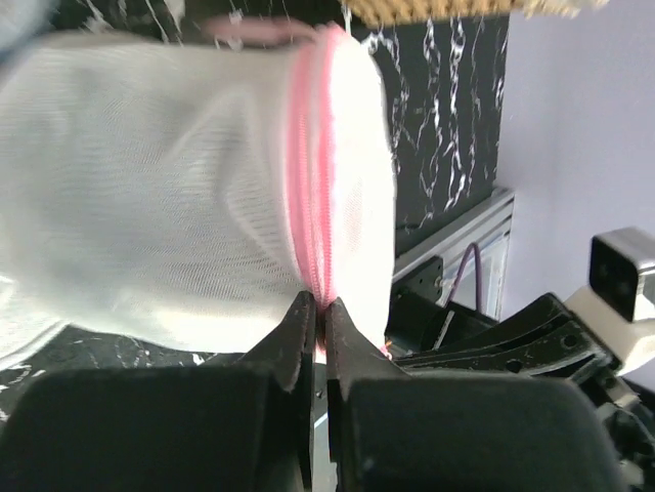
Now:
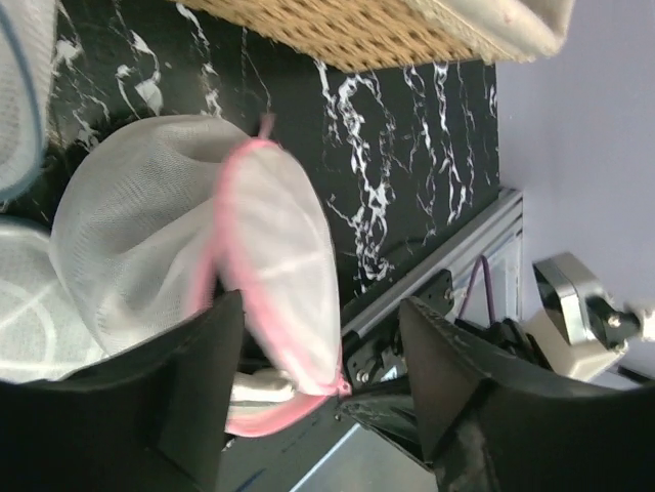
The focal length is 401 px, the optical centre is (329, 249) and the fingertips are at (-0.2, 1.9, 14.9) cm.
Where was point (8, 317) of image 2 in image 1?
out of view
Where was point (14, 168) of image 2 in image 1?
[12, 20]
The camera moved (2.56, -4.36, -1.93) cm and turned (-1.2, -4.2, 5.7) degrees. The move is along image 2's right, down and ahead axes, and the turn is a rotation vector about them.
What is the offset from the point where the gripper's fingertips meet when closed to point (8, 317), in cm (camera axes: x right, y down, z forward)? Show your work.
Same point in image 1: out of view, so can't triangulate
Depth by eye: about 22.4 cm
Right of the camera: about -18.2 cm
Down from the camera: about 3.8 cm
From the fingertips = (right, down, depth) - fingertips = (-18.2, 3.8, 22.4) - (-0.2, 1.9, 14.9) = (-18.0, 1.9, 7.5) cm
Is that point where the fingertips would close? no
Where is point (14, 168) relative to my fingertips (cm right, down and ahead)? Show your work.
Same point in image 1: (12, 20)
Lens distortion: small
Corrected for the turn = (12, 20) rotated by (1.2, 4.2, -5.7) degrees = (34, 52)
Disparity in y = 52 - 168 = -116 px
Pixels from centre = 52 - 249 = -197 px
Depth = (focal length * move down - pixels from centre * move ahead) / disparity = (401 * (-4.36) - (-197) * (-1.93)) / (-116) = (-1748.36 - 380.21) / (-116) = -2128.57 / (-116) = 18.3 cm
Right of the camera: about -14.6 cm
Down from the camera: about -3.8 cm
From the fingertips = (right, down, depth) - fingertips = (-14.6, -3.8, 18.3) - (-0.2, 1.9, 14.9) = (-14.4, -5.7, 3.4) cm
Is that point where the fingertips would close? no
